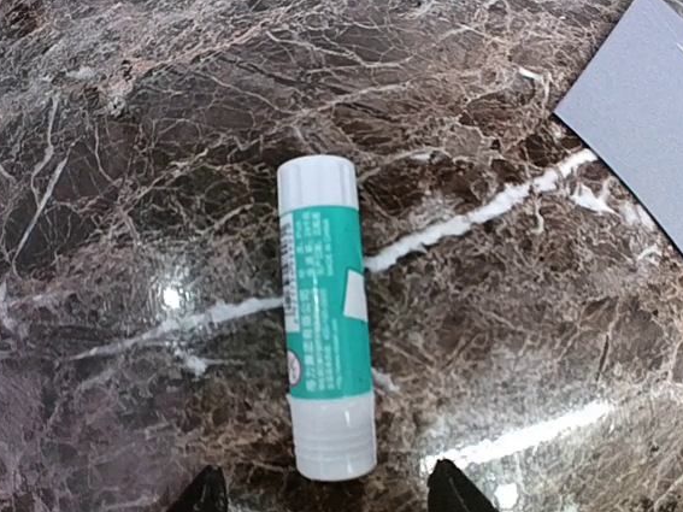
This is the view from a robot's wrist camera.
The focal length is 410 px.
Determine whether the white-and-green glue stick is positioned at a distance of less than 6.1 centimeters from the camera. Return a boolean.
false

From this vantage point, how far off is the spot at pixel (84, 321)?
approximately 12.4 centimeters

